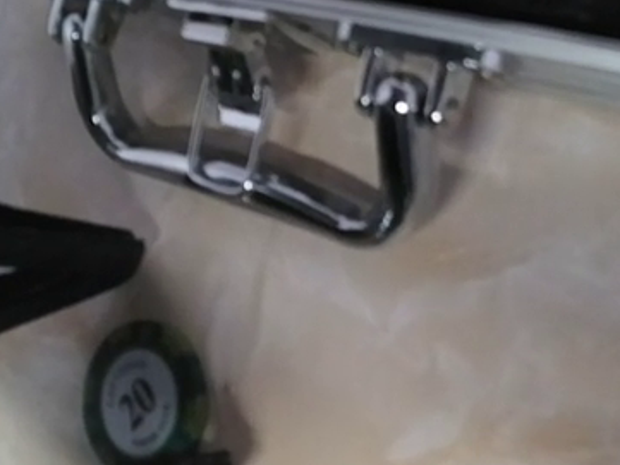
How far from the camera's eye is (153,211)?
0.221 metres

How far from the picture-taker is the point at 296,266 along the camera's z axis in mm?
193

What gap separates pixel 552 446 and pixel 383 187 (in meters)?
0.057

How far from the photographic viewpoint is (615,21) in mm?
128

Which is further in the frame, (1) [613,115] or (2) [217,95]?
(2) [217,95]

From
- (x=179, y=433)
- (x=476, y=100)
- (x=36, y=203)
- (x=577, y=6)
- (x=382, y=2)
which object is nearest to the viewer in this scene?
(x=577, y=6)

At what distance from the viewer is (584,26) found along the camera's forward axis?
13.0cm

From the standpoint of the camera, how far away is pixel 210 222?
0.210 meters

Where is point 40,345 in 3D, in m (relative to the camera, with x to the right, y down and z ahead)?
(-0.075, 0.031, 0.238)

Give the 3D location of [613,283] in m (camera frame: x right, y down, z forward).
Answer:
(0.055, 0.009, 0.153)

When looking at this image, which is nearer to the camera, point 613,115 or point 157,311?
point 613,115

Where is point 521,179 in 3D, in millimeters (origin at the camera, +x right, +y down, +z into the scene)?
(41, -10, 167)

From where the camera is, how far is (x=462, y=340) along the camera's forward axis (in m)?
0.169

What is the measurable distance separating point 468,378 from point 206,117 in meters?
0.081

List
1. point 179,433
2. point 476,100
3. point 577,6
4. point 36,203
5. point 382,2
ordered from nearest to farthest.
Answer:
point 577,6
point 382,2
point 476,100
point 179,433
point 36,203

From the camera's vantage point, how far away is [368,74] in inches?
6.13

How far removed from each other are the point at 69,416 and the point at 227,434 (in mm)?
55

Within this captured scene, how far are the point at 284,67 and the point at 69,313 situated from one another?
89mm

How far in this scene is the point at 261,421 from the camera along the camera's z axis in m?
0.192

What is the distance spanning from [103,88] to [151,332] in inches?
2.42

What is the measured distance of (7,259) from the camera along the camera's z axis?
193 millimetres

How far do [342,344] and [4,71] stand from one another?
15.3 centimetres

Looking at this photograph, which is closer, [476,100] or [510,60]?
[510,60]
